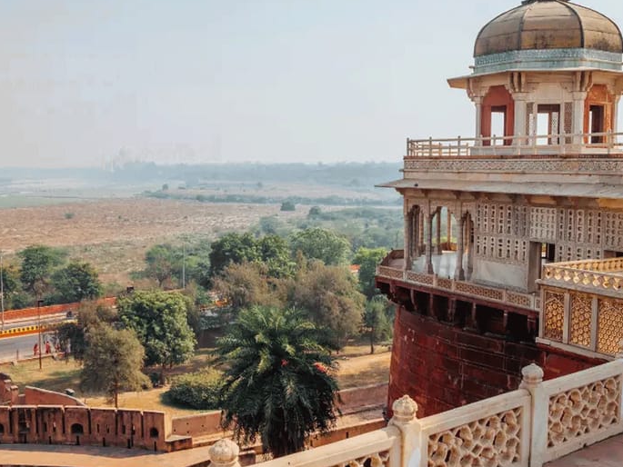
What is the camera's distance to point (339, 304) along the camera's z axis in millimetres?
45849

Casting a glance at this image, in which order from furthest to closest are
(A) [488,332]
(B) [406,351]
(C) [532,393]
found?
(B) [406,351] → (A) [488,332] → (C) [532,393]

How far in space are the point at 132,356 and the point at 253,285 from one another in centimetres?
1538

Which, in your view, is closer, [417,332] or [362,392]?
[417,332]

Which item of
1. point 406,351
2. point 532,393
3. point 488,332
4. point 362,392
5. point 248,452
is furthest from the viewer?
point 362,392

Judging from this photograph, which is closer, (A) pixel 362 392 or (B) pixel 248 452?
(B) pixel 248 452

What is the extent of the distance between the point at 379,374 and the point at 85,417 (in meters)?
17.2

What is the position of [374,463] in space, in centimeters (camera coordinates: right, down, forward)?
(46, 170, 536)

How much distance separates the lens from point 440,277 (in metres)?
17.8

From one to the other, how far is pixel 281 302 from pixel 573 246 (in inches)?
1349

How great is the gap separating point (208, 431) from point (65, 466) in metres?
6.16

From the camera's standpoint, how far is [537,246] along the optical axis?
1623 cm

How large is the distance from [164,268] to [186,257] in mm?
10767

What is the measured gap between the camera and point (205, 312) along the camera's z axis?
167 ft

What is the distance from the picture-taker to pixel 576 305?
492 inches

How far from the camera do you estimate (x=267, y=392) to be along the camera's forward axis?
18391 millimetres

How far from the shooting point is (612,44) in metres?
18.9

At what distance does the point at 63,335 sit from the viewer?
134 ft

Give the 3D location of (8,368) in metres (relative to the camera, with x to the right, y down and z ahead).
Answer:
(-16.41, 7.32, 39.85)

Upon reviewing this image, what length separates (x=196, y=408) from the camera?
34.1 meters

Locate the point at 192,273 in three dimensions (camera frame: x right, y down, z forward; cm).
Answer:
(-1115, 379, 6839)

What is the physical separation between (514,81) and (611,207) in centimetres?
577
